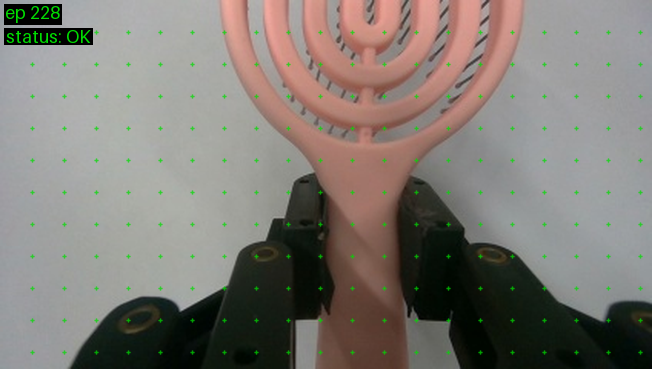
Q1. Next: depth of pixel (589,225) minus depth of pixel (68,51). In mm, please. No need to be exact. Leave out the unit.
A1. -28

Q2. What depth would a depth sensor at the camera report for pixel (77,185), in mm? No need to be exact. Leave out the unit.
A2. 166

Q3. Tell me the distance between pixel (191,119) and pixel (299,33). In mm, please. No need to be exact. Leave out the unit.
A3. 78

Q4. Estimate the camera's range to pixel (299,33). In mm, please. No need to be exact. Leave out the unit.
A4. 192

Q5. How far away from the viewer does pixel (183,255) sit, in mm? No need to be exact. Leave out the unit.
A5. 157

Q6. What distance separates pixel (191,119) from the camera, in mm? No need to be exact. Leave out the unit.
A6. 177

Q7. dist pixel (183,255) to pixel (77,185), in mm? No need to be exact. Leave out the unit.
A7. 67

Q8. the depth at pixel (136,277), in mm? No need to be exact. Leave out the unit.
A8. 154

